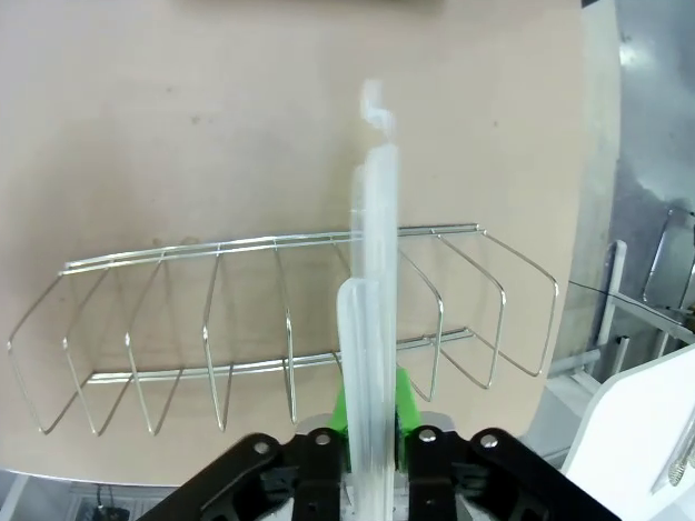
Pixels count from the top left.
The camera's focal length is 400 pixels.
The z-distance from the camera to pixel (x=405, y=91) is 0.251 meters.
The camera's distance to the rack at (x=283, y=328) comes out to 0.280 meters.
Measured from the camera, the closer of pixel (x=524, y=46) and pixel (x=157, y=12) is pixel (x=157, y=12).
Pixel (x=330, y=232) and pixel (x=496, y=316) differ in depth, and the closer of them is pixel (x=330, y=232).
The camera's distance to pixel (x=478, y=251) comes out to 0.297 meters.
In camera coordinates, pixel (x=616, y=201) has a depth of 1.382 meters.
